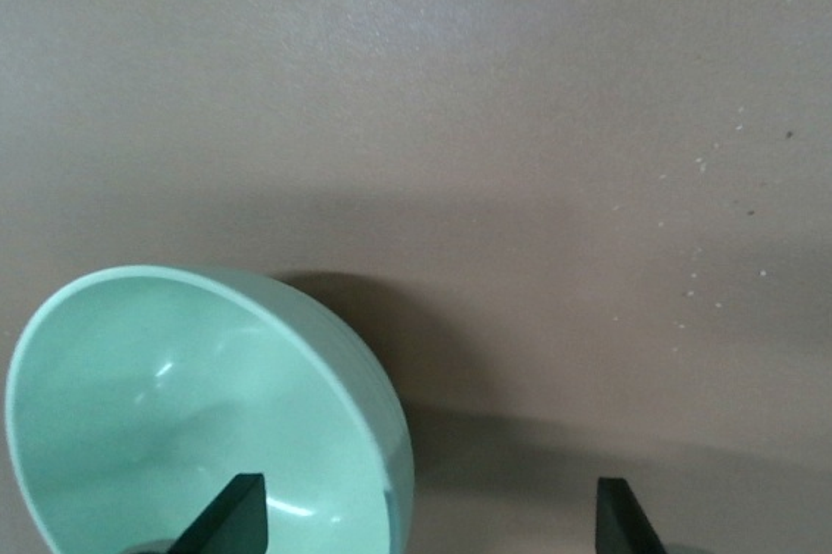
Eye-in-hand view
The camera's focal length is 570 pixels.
Q1. How far are the fingers' ends from the green bowl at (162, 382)?
A1. around 11.7 centimeters

